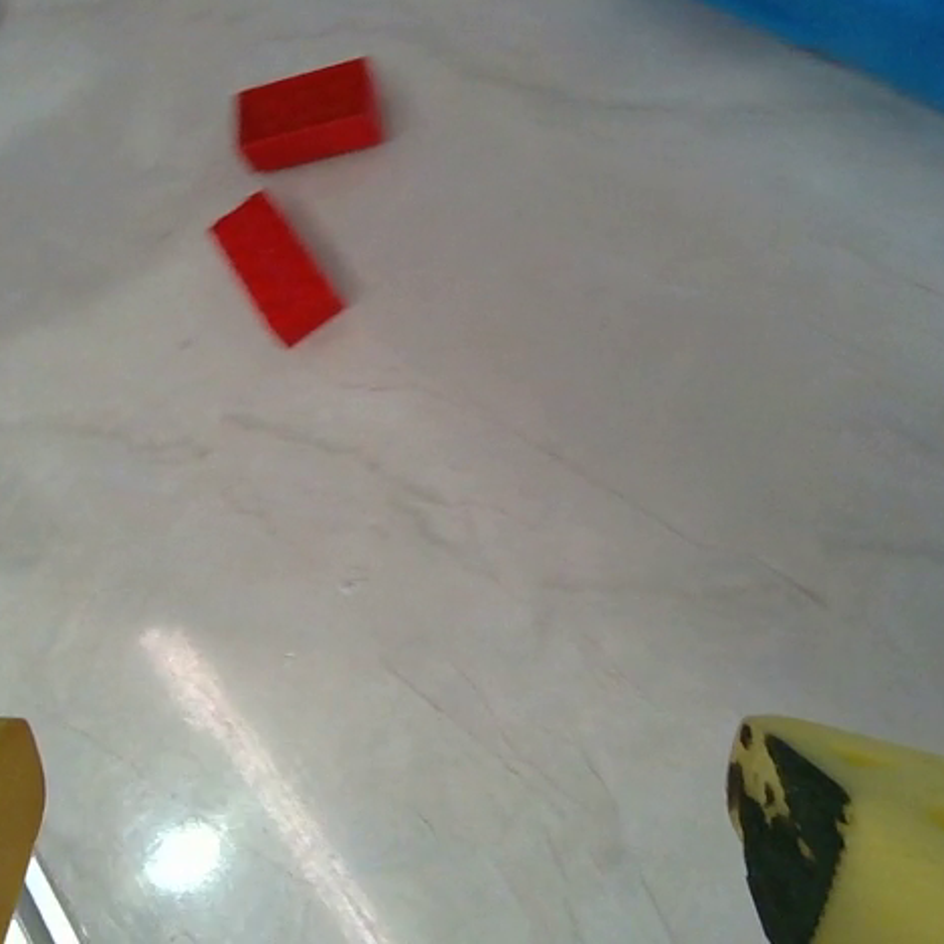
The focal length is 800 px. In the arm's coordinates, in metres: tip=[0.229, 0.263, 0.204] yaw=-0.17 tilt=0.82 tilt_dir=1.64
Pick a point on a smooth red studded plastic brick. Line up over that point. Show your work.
Smooth red studded plastic brick: pixel (315, 115)
Going straight down, the gripper lands at: (524, 740)
Offset right in the picture ≈ -0.071 m
Offset up in the picture ≈ 0.258 m
Picture right, in the arm's axes = (cos(yaw), sin(yaw)) = (cos(-0.17), sin(-0.17)) = (0.986, -0.169)
Picture up, in the arm's axes = (-sin(yaw), cos(yaw)) = (0.169, 0.986)
Move = offset right · picture right + offset up · picture up = -0.071 · (0.986, -0.169) + 0.258 · (0.169, 0.986) = (-0.026, 0.266) m
Target = tip + move = (0.229, 0.263) + (-0.026, 0.266) = (0.203, 0.529) m
Length of the move = √((-0.026)² + 0.266²) = 0.267 m
Lined up before moving (within 0.02 m)? 0.267 ≥ 0.02, so no
